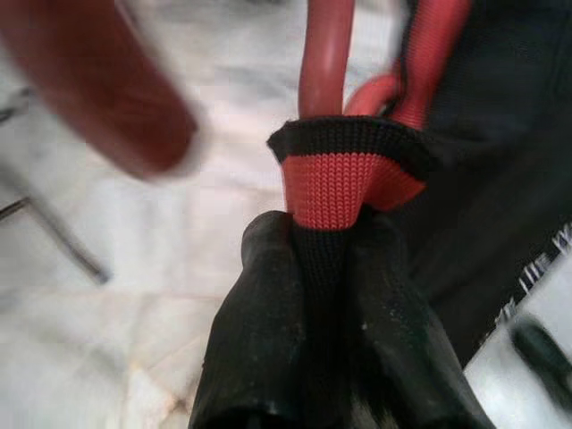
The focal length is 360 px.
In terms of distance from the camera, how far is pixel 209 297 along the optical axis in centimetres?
77.9

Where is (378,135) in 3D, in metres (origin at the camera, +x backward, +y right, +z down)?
(-0.063, 0.016, -0.014)

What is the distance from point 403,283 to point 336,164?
0.024 meters

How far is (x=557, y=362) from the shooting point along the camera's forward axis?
0.649 metres

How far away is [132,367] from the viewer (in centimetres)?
74.8

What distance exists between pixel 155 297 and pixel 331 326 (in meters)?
0.799

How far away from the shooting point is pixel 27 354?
2.606 feet

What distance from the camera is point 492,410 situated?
25.70 inches

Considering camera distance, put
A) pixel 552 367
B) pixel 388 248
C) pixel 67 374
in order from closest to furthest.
pixel 388 248 → pixel 552 367 → pixel 67 374

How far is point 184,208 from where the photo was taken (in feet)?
2.787

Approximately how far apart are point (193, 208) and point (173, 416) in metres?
0.440

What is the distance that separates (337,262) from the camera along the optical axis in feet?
0.229

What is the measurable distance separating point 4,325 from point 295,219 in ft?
3.373

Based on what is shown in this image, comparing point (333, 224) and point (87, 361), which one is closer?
point (333, 224)

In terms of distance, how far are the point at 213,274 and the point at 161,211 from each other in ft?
0.672

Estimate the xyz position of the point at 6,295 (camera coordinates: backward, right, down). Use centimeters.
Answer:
(-83.9, -66.6, 19.1)

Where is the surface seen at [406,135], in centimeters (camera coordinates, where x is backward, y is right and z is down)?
(-6.4, 2.1, -1.4)

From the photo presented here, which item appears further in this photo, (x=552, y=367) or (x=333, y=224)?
(x=552, y=367)

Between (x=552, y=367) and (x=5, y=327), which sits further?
(x=5, y=327)

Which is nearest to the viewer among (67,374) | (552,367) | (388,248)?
(388,248)

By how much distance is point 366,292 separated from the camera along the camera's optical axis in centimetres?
6.1

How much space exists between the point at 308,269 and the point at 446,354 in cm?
2.8

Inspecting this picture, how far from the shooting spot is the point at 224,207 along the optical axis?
33.12 inches
